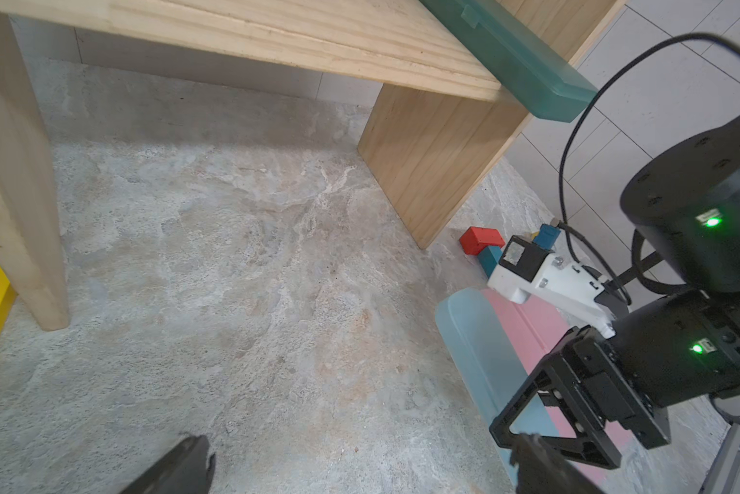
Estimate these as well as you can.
Advance the TCP 50 cm along its approach direction: would it remain short of the red block? (yes/no) Answer: No.
Would you say the red block is left or right of the gripper? Answer: Right.
